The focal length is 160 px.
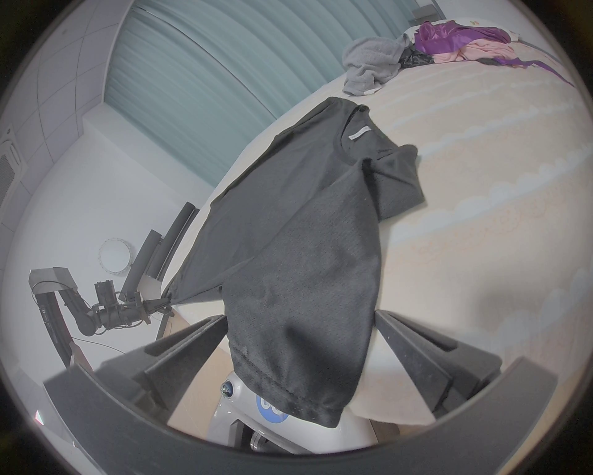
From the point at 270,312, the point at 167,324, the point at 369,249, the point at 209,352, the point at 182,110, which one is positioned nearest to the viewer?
the point at 209,352

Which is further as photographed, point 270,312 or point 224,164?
point 224,164

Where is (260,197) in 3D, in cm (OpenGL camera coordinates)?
(-6.6, 7.5, -29.4)

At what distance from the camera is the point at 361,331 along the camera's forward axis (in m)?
0.081

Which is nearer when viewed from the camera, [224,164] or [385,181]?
[385,181]

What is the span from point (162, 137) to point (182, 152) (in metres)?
0.381

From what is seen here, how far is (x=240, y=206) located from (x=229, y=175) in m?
0.670

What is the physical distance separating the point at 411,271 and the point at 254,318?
0.126 metres

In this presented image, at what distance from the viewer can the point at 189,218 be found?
2052 mm

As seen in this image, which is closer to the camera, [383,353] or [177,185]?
[383,353]

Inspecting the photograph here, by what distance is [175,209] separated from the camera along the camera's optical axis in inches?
79.21

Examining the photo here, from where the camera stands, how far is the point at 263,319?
0.409ft

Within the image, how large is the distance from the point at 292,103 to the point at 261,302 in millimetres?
1713

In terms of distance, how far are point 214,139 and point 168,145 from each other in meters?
0.836

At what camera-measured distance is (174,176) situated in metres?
1.942

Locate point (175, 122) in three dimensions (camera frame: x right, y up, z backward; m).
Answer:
(-1.544, 1.471, -1.471)

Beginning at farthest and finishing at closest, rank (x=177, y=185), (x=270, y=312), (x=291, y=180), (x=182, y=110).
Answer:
(x=177, y=185) > (x=182, y=110) > (x=291, y=180) > (x=270, y=312)

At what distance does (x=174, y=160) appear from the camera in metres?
1.920

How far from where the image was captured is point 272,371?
9.5 centimetres

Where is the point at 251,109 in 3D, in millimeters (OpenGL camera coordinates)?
(-446, 1298, -1335)

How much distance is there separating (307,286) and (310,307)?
1.5 centimetres

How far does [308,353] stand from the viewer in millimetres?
90

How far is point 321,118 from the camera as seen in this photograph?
1.023ft
